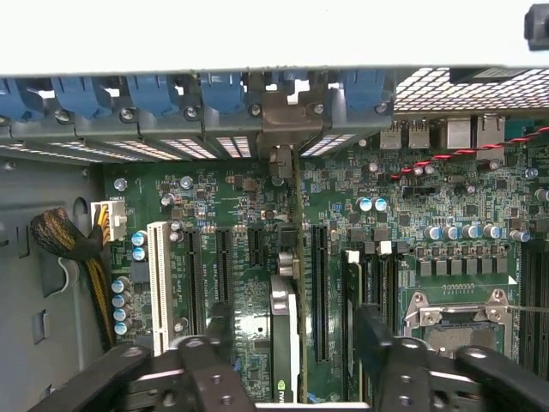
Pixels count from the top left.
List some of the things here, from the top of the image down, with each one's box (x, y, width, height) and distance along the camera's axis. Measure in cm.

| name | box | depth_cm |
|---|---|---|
| blue plastic latch | [341, 70, 45, 42] | 9.8 |
| blue plastic latch | [200, 72, 45, 42] | 9.5 |
| blue plastic latch | [127, 75, 52, 42] | 9.5 |
| blue plastic latch | [51, 76, 61, 43] | 9.4 |
| blue plastic latch | [0, 79, 44, 43] | 9.4 |
| green motherboard | [104, 144, 432, 259] | 22.5 |
| blue silver capacitor | [371, 197, 17, 15] | 21.5 |
| blue silver capacitor | [356, 197, 16, 15] | 21.4 |
| white power connector | [91, 200, 36, 42] | 19.9 |
| black cable bundle | [31, 206, 84, 145] | 14.8 |
| white expansion slot | [147, 221, 26, 135] | 20.4 |
| black expansion slot | [311, 225, 18, 137] | 21.4 |
| black expansion slot | [248, 226, 17, 42] | 21.7 |
| black expansion slot | [215, 227, 19, 83] | 21.5 |
| black expansion slot | [184, 228, 22, 107] | 21.3 |
| blue silver capacitor | [131, 230, 17, 16] | 21.0 |
| black expansion slot | [519, 240, 30, 140] | 23.2 |
| blue silver capacitor | [132, 246, 16, 15] | 21.0 |
| blue silver capacitor | [111, 276, 19, 18] | 21.1 |
| blue silver capacitor | [114, 318, 18, 18] | 21.2 |

